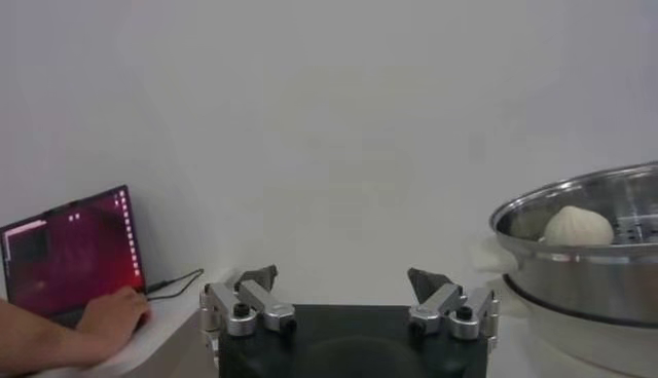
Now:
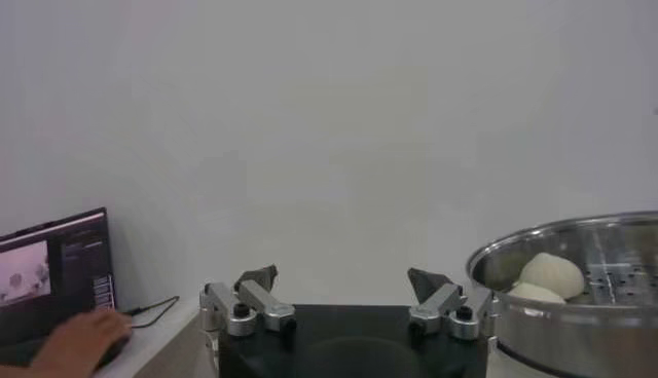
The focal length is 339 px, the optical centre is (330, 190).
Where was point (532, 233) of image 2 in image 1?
[558, 187]
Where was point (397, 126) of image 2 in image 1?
[412, 88]
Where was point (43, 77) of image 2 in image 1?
[57, 58]
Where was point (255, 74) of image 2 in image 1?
[265, 42]
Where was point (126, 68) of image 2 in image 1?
[137, 44]
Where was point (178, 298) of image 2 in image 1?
[202, 270]
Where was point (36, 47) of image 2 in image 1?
[48, 28]
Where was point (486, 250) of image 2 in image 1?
[511, 205]
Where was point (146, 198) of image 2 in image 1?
[165, 174]
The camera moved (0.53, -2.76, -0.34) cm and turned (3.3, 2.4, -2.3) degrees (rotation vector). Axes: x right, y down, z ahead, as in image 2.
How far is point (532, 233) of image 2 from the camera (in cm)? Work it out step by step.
Same point in image 1: (558, 187)
Lens distortion: small
With the camera's turn undone = (558, 187) rotated by (-3.3, -2.4, 2.3) degrees = (538, 215)
Shift in y = 215 - 233 = -18 px
Pixels from centre = 215 - 190 = 25 px
Depth = (focal length * move down - pixels from centre * move ahead) / shift = (339 * (-2.76) - 25 * (-0.34)) / (-18) = (-935.64 - (-8.5)) / (-18) = -927.14 / (-18) = 51.5 cm
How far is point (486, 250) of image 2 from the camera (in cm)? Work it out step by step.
Same point in image 1: (511, 205)
Lens distortion: small
With the camera's turn undone = (511, 205) rotated by (-3.3, -2.4, 2.3) degrees = (493, 231)
Shift in y = 231 - 250 = -19 px
Pixels from centre = 231 - 190 = 41 px
Depth = (focal length * move down - pixels from centre * move ahead) / shift = (339 * (-2.76) - 41 * (-0.34)) / (-19) = (-935.64 - (-13.94)) / (-19) = -921.7 / (-19) = 48.5 cm
